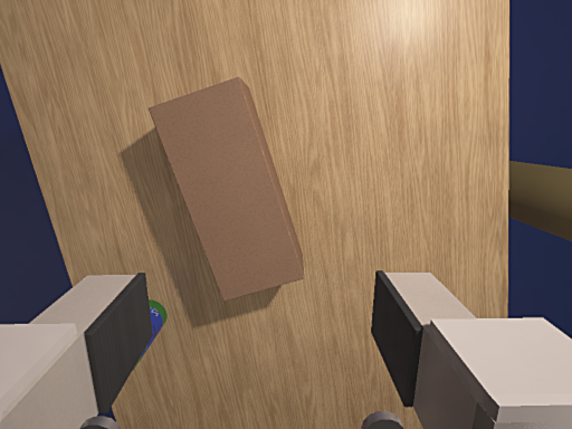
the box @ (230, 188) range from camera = 31 centimetres
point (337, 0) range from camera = 34 centimetres
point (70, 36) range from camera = 35 centimetres
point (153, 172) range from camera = 39 centimetres
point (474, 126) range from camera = 37 centimetres
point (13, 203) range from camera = 105 centimetres
